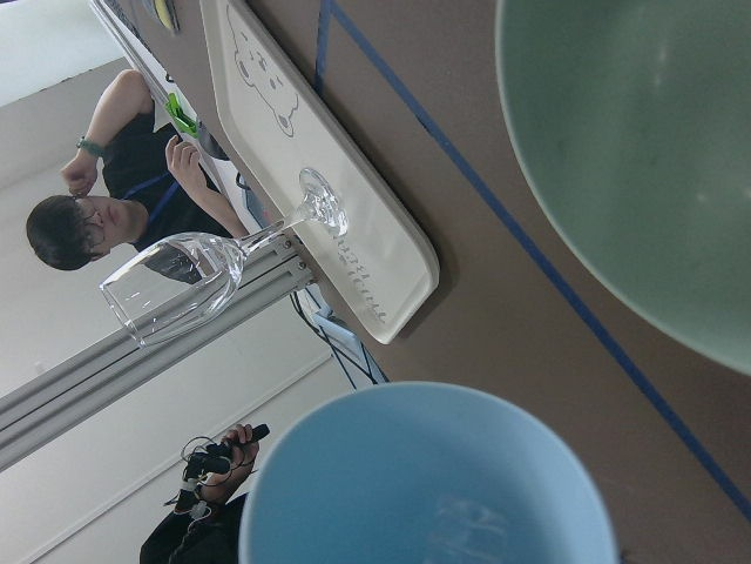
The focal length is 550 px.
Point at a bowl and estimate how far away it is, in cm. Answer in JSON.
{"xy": [424, 472], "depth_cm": 18.9}
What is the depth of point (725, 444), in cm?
24.2
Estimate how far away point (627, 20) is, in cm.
15.7
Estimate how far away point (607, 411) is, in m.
0.31
